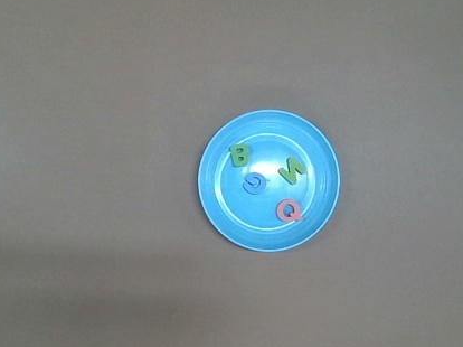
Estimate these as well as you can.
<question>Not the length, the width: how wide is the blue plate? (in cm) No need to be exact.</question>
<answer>20 cm</answer>
